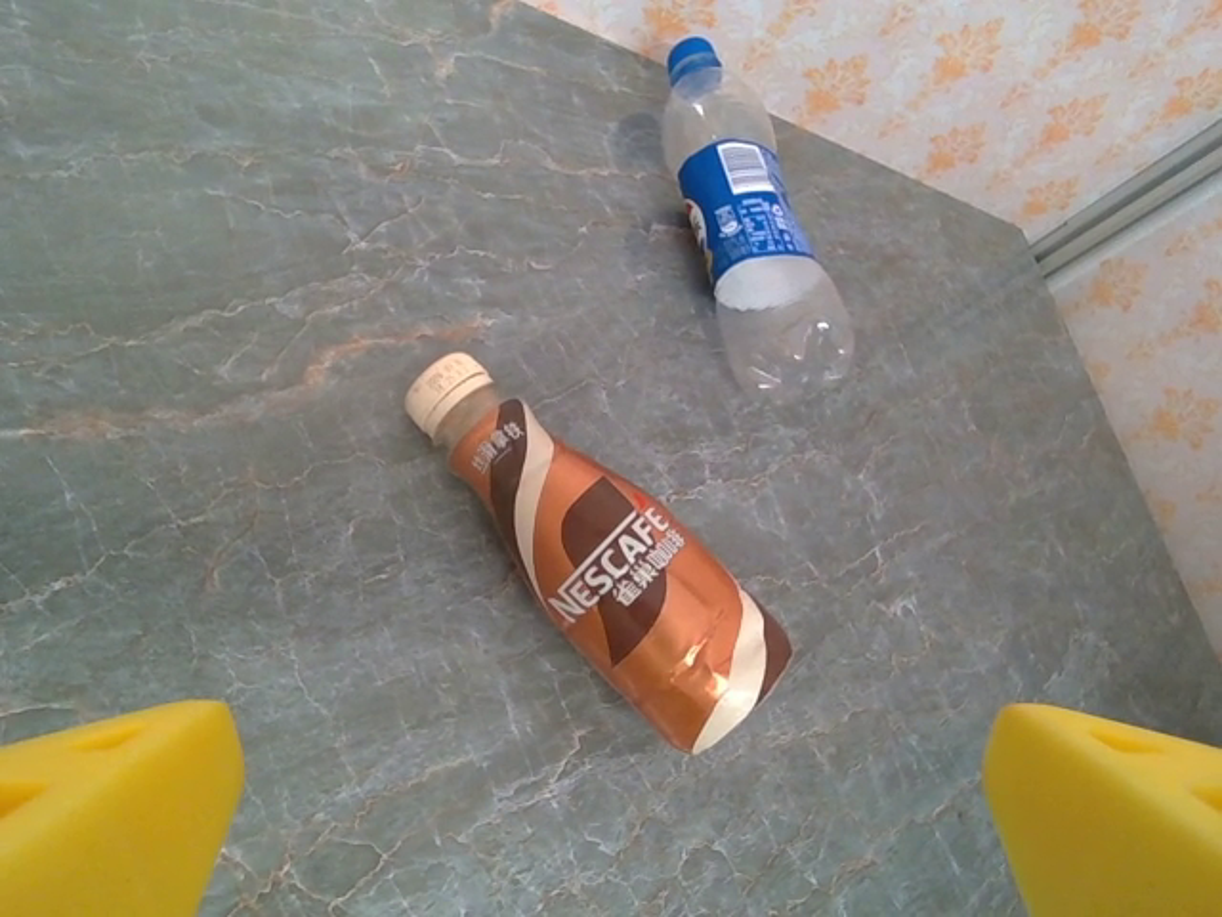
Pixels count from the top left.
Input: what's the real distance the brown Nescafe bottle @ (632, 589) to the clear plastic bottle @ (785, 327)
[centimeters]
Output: The distance separating the brown Nescafe bottle @ (632, 589) and the clear plastic bottle @ (785, 327) is roughly 17.6 cm.
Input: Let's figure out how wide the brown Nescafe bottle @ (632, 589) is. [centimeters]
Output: Edge to edge, the brown Nescafe bottle @ (632, 589) spans 5.1 cm.
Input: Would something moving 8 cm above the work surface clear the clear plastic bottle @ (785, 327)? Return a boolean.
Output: true
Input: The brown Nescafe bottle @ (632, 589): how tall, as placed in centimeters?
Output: The brown Nescafe bottle @ (632, 589) rises 6.3 cm from the work surface.
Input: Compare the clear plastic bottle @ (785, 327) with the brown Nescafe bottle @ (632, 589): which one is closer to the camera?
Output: Of the brown Nescafe bottle @ (632, 589) and the clear plastic bottle @ (785, 327), the one nearer the lens is the brown Nescafe bottle.
